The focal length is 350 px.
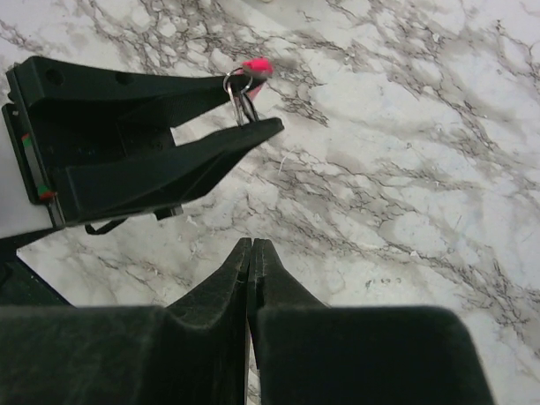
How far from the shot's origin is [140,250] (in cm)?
43.6

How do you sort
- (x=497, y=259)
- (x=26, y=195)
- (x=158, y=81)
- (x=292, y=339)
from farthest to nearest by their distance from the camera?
(x=497, y=259), (x=158, y=81), (x=26, y=195), (x=292, y=339)

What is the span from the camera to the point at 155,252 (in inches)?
17.09

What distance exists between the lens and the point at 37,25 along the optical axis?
48.4 cm

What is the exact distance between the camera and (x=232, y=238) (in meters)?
0.431

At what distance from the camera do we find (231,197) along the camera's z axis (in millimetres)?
437

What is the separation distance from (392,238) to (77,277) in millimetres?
395

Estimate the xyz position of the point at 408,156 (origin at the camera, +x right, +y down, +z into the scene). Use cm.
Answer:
(17.2, -5.7, 43.1)

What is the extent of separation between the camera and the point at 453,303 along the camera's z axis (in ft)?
1.333

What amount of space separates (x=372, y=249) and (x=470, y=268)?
117 millimetres

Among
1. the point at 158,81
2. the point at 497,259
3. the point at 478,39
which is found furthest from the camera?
the point at 478,39

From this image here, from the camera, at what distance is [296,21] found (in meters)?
0.461

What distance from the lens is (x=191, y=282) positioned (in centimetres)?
42.7

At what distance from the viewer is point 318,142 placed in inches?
17.29

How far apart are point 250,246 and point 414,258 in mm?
340

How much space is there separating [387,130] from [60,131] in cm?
37.3

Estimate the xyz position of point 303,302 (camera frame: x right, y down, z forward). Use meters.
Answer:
(0.008, 0.023, 0.080)

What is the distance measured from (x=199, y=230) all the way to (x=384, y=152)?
250 millimetres

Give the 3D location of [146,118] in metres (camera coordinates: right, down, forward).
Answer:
(-0.074, -0.050, 0.207)

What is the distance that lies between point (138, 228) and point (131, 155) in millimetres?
260

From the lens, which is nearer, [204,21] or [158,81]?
[158,81]

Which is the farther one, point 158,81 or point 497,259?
point 497,259
